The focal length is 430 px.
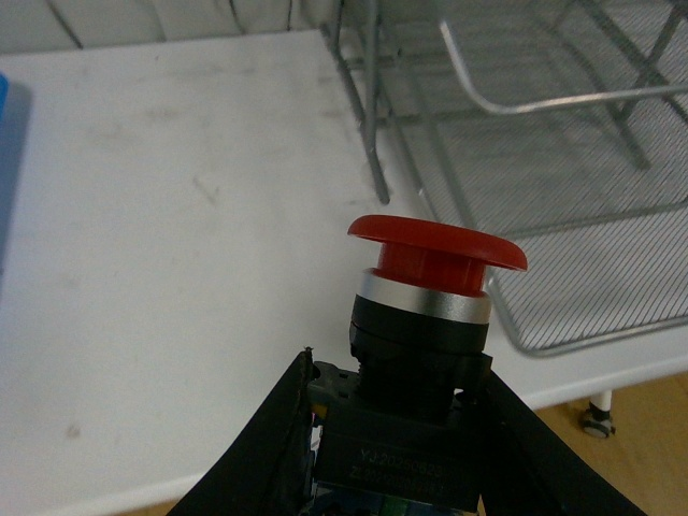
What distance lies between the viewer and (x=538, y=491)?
0.07m

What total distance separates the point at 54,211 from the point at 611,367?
0.48 metres

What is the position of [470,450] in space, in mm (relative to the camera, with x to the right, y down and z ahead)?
(23, 34, 79)

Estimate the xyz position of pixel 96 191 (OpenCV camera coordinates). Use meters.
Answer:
(-0.223, -0.065, 0.384)

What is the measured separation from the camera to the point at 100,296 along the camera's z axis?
0.34 metres

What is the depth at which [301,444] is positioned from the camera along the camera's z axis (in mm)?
78

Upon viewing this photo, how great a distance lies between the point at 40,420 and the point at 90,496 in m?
0.06

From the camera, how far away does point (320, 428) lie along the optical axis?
8.5cm

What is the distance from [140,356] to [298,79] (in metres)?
0.33

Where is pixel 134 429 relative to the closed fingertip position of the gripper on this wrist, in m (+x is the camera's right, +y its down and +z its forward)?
(-0.150, 0.090, 0.186)

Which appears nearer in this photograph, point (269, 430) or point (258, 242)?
point (269, 430)

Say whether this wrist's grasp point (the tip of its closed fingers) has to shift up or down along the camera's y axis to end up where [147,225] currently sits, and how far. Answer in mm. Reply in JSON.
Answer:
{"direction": "up", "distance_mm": 55}

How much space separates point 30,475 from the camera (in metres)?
0.27

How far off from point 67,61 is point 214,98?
173 millimetres

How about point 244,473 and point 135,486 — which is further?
point 135,486

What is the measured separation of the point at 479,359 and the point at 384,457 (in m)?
0.03

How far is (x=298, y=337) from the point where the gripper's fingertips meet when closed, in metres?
0.23

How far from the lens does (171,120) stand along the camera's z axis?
1.421ft

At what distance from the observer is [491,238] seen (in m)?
0.08

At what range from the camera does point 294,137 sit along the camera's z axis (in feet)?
1.41

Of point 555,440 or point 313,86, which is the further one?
point 313,86

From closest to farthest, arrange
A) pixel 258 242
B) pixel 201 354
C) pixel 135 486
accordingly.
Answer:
pixel 135 486, pixel 201 354, pixel 258 242

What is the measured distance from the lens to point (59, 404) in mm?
293

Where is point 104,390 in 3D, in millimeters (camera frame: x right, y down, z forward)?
(-168, 89, 300)

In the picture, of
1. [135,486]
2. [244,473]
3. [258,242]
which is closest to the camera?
[244,473]

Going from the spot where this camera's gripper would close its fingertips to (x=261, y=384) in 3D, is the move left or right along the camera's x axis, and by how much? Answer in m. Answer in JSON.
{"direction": "left", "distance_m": 0.068}

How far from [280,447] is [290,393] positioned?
0.01m
